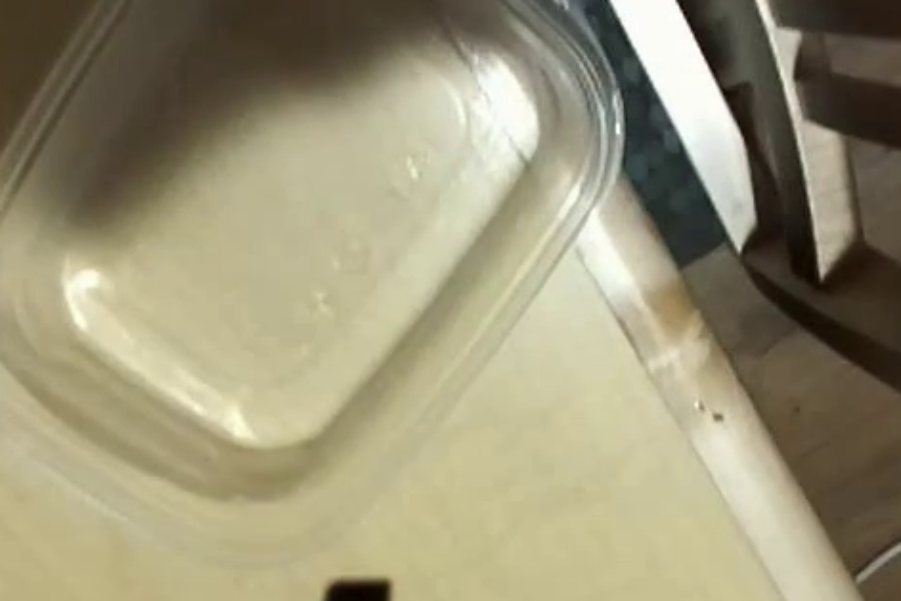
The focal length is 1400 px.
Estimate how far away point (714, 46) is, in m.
0.79
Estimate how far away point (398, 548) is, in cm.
52.2
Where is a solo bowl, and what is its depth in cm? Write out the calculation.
Position in the image: (285, 194)
Opposite edges: (65, 46), (497, 346)
Size in pixels = √((497 − 65)² + (346 − 46)²) = 526 px
Physical size ≈ 16.9 cm
Distance from the camera = focal length × physical size / size in pixels = 1400 × 16.9 / 526 = 45.0 cm
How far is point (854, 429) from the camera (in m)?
1.32
